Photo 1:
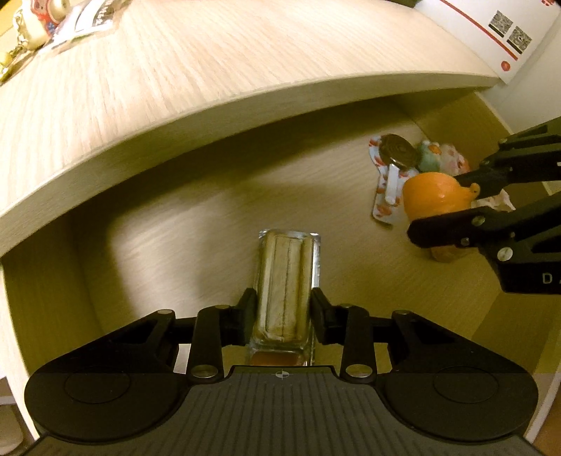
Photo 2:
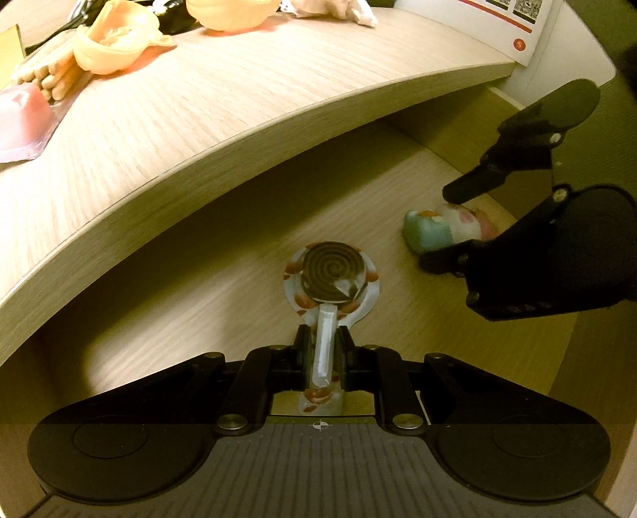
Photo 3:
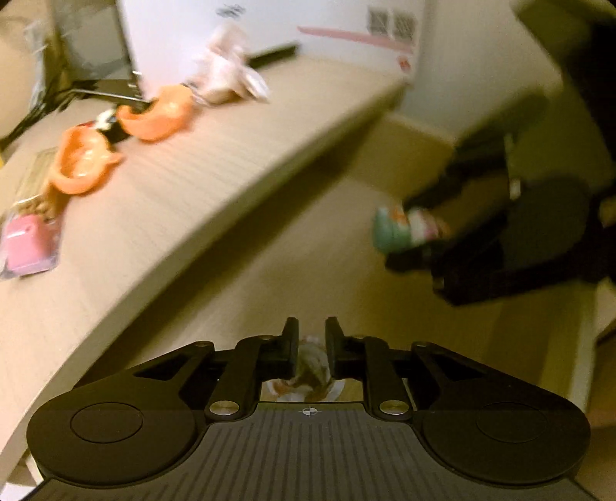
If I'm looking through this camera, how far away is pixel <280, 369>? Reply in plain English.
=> 90 millimetres, roughly.
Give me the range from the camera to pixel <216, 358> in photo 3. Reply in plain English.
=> Approximately 84 millimetres.
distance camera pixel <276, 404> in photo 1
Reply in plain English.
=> That's 49 millimetres.
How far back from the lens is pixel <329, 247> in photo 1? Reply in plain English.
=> Around 181 millimetres.
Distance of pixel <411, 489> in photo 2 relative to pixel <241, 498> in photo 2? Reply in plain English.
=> ~32 millimetres
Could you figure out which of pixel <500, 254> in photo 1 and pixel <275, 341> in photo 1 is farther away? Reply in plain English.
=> That's pixel <275, 341> in photo 1.
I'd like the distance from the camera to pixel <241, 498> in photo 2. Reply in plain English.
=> Depth: 41 millimetres.
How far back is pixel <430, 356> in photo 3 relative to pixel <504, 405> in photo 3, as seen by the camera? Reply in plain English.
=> By about 27 millimetres.
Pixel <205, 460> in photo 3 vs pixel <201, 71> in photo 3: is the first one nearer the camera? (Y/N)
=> Y
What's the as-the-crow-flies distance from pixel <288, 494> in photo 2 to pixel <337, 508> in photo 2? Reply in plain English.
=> Close to 9 millimetres.
